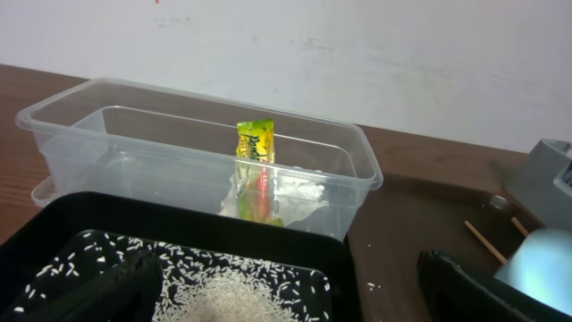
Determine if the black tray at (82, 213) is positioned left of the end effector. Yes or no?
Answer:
yes
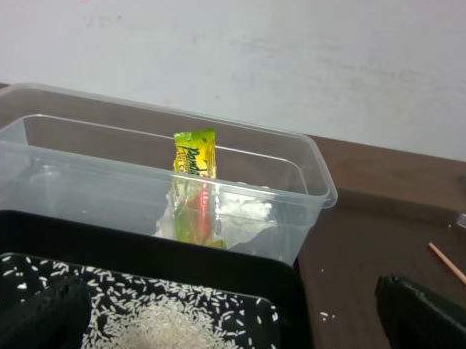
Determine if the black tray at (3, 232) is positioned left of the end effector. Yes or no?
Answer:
yes
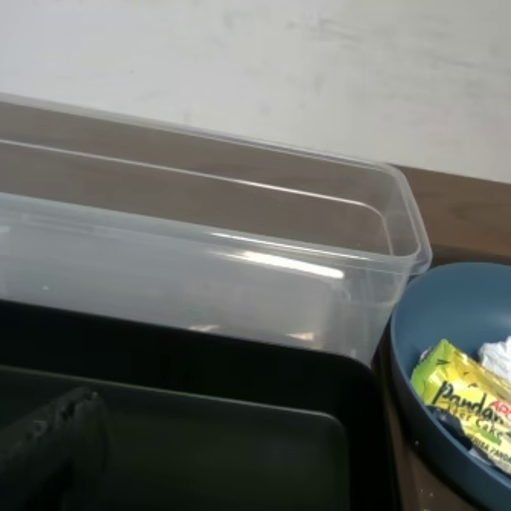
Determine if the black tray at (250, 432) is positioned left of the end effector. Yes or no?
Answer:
yes
